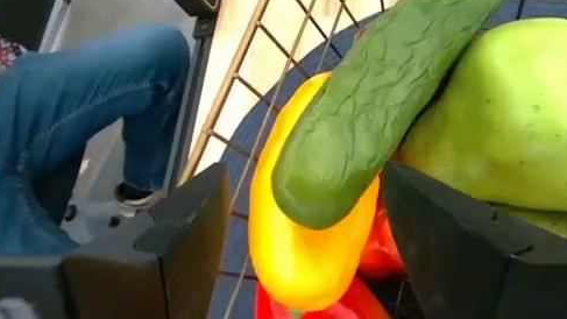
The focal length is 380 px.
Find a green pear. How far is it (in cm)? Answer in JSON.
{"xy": [524, 137], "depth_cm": 12.5}
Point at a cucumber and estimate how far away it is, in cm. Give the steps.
Pixel: (368, 103)
Opposite edges: (351, 50), (425, 104)
Span in pixels = √((425 − 351)² + (104 − 50)²) = 92 px
Actual span ≈ 3.4 cm
Distance = focal length × actual span ÷ span in pixels = 380 × 3.4 ÷ 92 = 14.0 cm
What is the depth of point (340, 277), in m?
0.139
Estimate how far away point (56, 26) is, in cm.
200.0
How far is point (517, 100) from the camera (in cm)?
12.9
